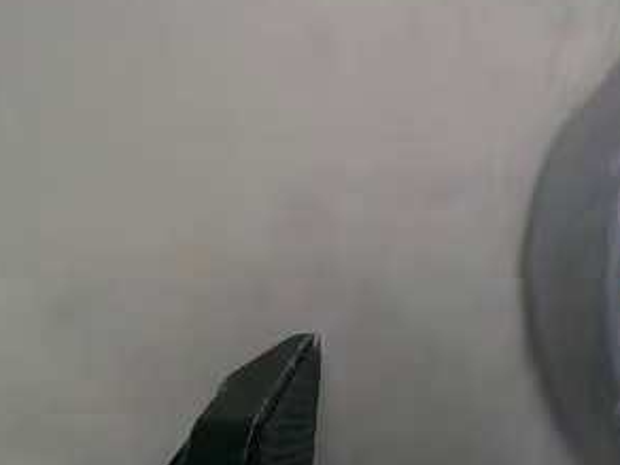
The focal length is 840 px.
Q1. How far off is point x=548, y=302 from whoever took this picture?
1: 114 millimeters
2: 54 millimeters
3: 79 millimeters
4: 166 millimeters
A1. 1: 114 millimeters

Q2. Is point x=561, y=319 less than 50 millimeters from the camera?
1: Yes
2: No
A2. 2: No

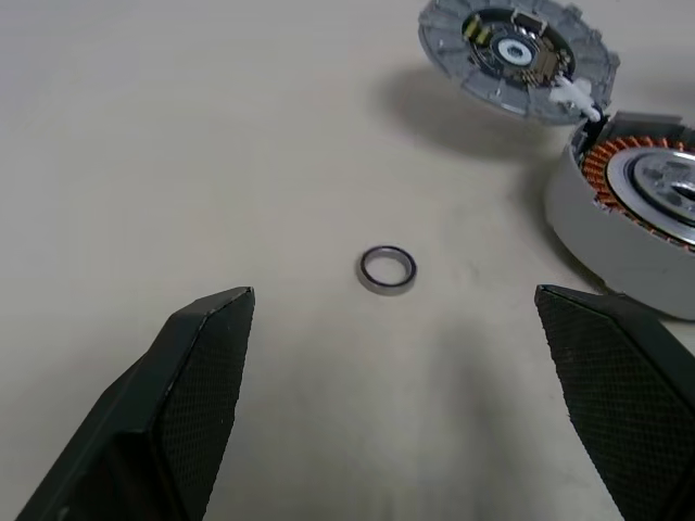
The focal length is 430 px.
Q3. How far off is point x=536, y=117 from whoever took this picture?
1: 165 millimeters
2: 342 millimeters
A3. 1: 165 millimeters

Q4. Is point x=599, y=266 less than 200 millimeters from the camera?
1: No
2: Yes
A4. 2: Yes

